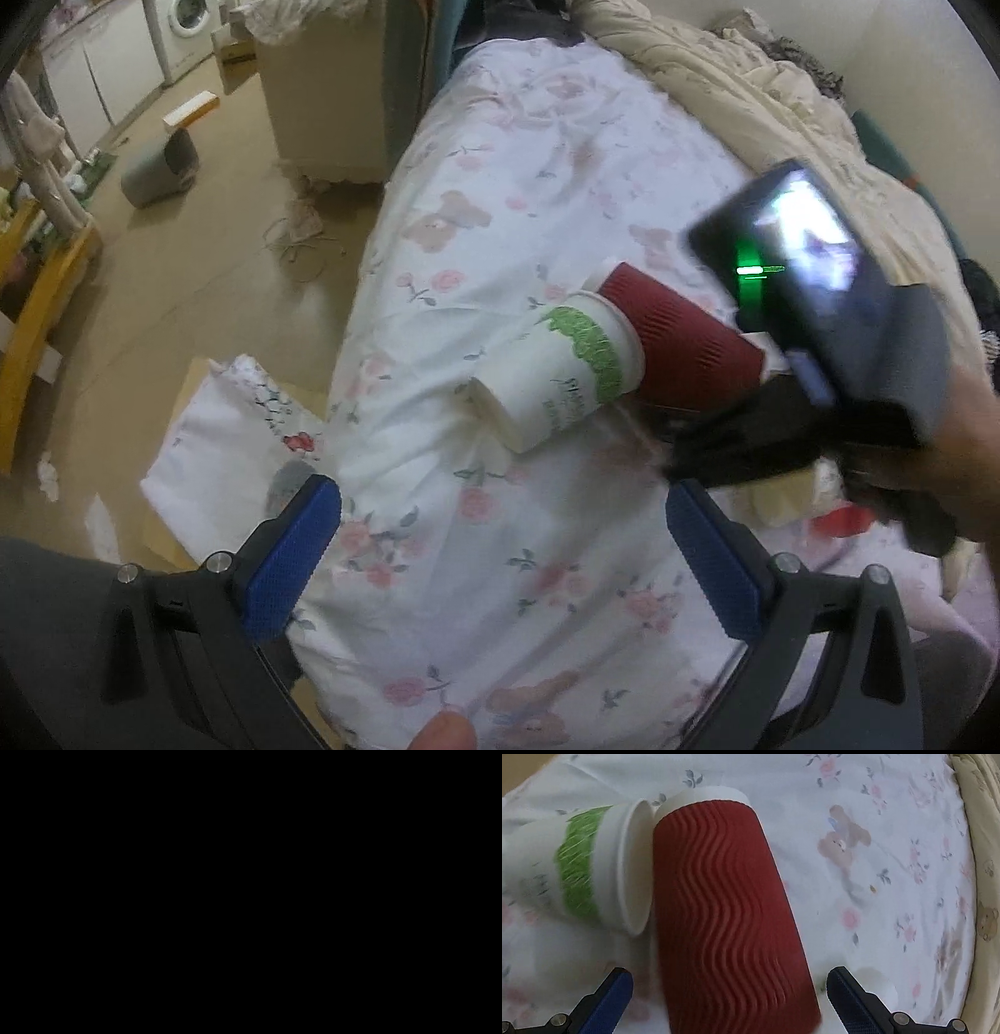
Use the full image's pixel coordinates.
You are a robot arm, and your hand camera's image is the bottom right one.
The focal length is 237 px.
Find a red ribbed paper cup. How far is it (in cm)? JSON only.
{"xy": [727, 931], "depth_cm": 9.1}
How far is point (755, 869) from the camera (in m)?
0.103
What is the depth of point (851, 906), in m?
0.186
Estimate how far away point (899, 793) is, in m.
0.208
